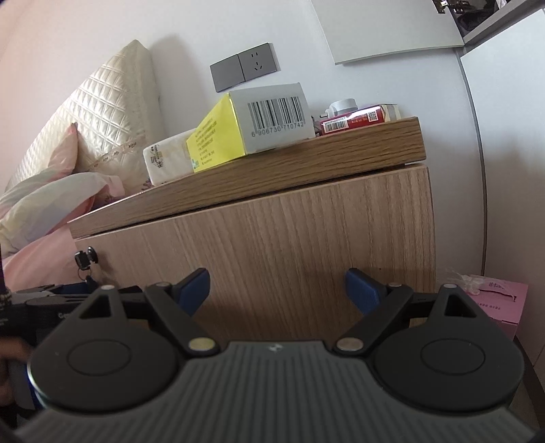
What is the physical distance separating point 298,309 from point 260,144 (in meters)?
0.119

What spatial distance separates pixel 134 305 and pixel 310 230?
111 mm

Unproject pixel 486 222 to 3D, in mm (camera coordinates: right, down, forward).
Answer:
(563, 31, 508)

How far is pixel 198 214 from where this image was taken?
0.592ft

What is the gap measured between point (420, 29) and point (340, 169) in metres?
0.572

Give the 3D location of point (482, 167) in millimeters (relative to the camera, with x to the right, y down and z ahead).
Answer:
(523, -110, 478)

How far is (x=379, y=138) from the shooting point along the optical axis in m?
0.128

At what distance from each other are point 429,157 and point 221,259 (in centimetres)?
55.8

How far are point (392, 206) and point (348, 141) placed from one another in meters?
0.046

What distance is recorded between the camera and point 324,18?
1.534 ft

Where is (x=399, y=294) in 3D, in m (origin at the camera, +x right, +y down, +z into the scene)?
(0.044, 0.030, 0.081)

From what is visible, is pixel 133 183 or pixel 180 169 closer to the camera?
pixel 180 169

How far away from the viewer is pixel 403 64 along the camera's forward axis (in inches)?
18.60

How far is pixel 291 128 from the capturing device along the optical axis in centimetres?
14.7

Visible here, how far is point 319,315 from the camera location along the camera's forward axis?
0.173 metres

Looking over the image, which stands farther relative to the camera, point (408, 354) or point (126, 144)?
point (126, 144)

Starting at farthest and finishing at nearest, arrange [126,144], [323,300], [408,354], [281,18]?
[126,144]
[281,18]
[323,300]
[408,354]

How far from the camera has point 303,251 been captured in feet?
0.537

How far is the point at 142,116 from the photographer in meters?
0.579

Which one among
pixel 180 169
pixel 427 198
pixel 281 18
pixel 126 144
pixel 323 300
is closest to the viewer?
pixel 427 198

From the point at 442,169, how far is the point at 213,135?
574 millimetres

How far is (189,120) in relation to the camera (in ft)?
2.127

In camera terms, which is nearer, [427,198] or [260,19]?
[427,198]
